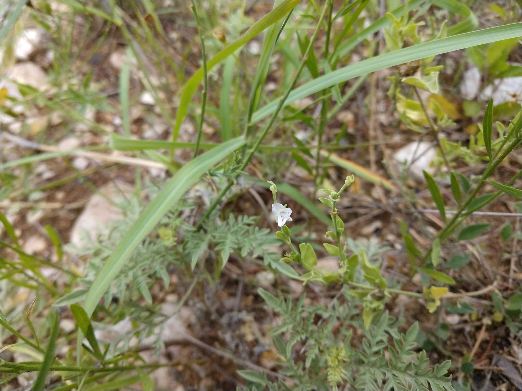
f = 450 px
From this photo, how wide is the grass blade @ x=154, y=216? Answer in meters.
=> 0.009 metres
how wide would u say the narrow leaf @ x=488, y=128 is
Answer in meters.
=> 0.005 metres
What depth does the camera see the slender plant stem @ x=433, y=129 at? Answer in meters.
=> 0.298 metres
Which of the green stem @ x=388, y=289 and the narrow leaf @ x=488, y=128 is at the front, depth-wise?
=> The narrow leaf
